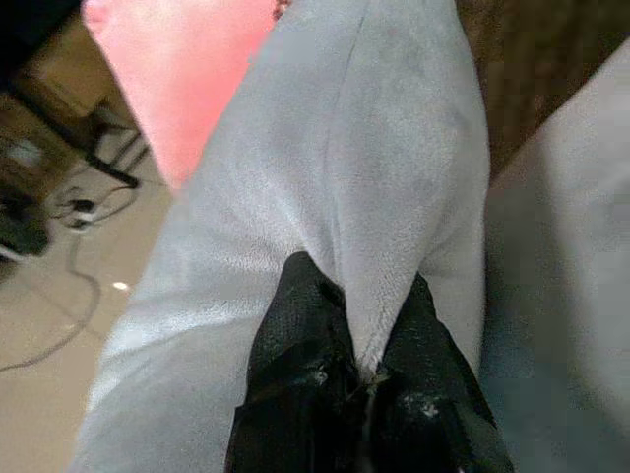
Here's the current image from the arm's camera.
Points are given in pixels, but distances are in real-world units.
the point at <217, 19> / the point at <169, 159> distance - 16 centimeters
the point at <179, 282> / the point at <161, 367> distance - 3 centimeters
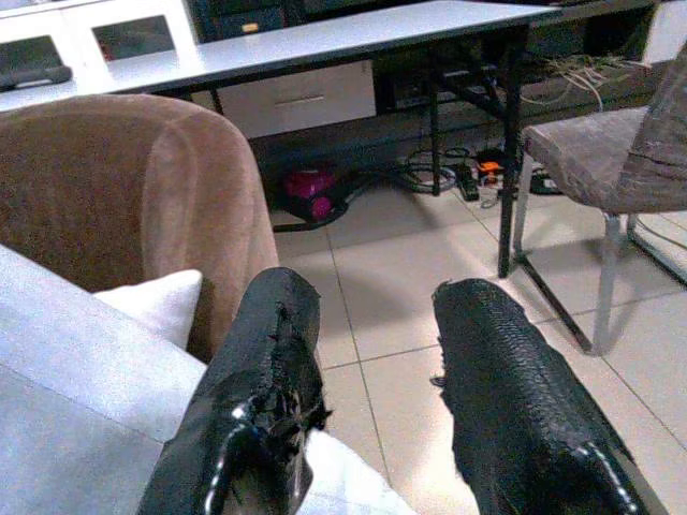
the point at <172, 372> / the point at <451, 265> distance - 116 centimeters
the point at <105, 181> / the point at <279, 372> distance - 73 centimeters
